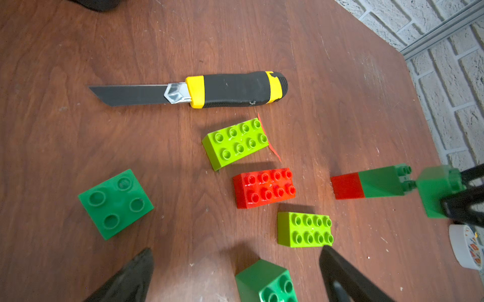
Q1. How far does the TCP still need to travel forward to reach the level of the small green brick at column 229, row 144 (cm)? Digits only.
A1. 8.6

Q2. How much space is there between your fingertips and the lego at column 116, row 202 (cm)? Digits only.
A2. 8.4

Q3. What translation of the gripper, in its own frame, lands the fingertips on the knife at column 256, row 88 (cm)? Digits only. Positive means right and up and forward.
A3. [+2.0, +6.4, +14.7]

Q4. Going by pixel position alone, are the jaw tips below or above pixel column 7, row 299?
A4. above

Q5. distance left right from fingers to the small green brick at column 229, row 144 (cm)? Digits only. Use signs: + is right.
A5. -0.9

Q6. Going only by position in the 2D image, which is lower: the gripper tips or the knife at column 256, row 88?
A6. the gripper tips

